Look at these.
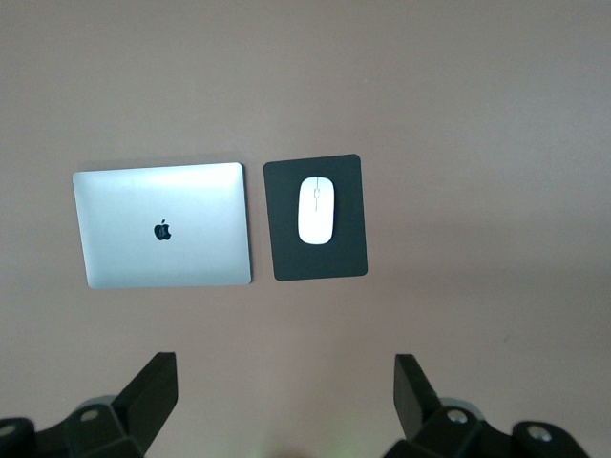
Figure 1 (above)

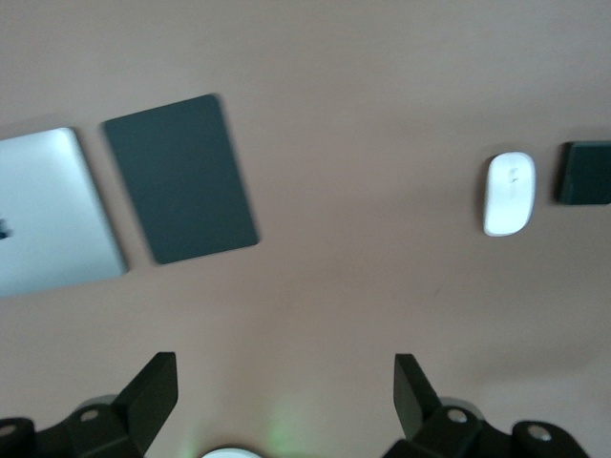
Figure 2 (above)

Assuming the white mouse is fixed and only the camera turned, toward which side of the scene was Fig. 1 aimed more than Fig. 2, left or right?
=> right
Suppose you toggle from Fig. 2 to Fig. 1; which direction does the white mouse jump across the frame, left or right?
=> left
